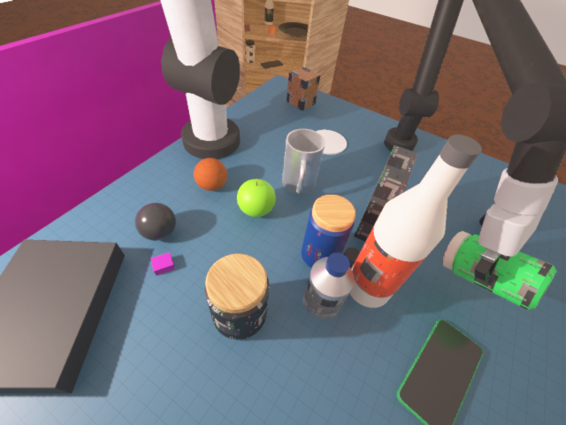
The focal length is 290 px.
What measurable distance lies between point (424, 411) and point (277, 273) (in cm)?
27.9

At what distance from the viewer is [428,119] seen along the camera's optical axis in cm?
245.0

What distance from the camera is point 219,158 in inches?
26.70

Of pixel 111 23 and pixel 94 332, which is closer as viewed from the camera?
pixel 94 332

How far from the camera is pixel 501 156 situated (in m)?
2.205

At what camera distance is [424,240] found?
33.6 centimetres

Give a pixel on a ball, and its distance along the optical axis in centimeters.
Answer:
(210, 174), 57.0 centimeters

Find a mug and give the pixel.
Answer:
(302, 160)

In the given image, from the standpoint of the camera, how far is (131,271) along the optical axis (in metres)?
0.491

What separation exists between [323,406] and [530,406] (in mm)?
291

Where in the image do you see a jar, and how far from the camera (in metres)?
(508, 275), 0.399 metres

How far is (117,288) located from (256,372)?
258 mm

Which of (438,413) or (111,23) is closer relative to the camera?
(438,413)

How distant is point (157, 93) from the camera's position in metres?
0.916

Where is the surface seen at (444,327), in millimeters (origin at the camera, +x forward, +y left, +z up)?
(463, -254, -180)

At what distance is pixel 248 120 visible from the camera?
78.9cm

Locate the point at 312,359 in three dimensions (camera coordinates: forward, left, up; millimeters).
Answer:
(426, -43, -213)

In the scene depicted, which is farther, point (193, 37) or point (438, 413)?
point (193, 37)

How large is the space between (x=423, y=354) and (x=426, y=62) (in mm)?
560

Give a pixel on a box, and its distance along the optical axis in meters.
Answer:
(386, 188), 0.457 meters

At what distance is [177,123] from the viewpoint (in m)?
1.044
